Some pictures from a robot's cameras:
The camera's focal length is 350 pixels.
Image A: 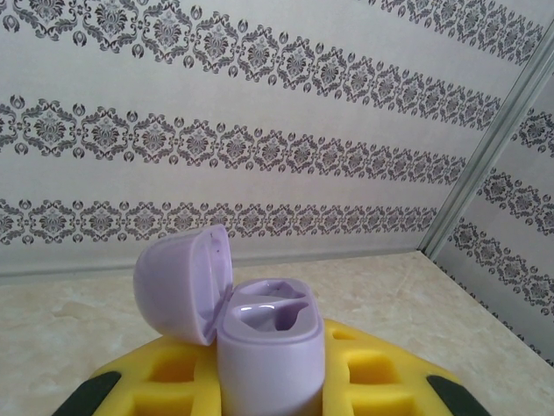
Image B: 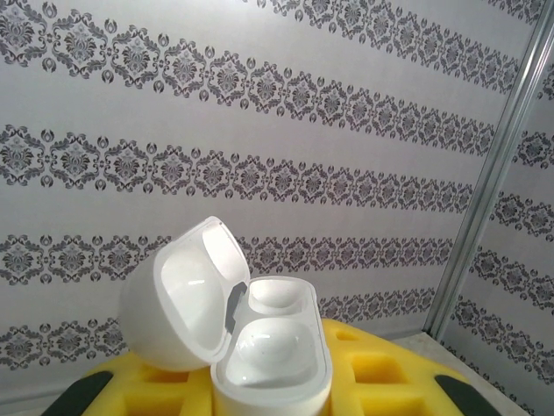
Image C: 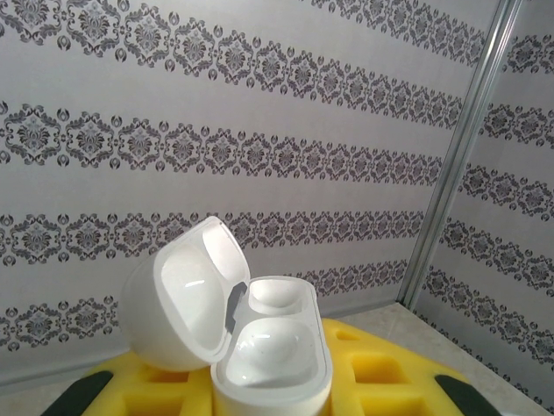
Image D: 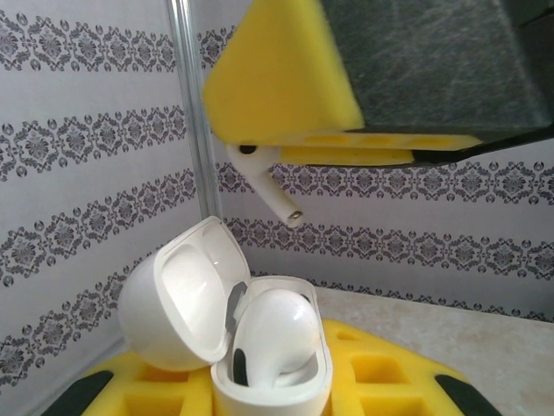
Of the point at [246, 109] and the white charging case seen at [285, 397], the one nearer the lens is the white charging case seen at [285, 397].
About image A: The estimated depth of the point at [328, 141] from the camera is 58.9 centimeters.
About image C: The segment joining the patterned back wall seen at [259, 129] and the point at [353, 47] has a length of 21.7 centimeters.
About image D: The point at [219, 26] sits 67.5 centimeters from the camera.
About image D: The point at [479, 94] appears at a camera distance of 6.3 centimeters.
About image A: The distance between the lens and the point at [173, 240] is 7.0 centimeters.
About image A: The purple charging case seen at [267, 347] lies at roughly 5.7 centimeters from the camera.
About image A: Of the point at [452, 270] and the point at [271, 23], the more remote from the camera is the point at [452, 270].
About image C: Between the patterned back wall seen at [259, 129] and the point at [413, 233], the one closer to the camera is the patterned back wall seen at [259, 129].
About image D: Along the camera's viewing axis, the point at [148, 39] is 63.8 centimeters out.
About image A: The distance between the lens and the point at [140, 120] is 44.0 centimeters.
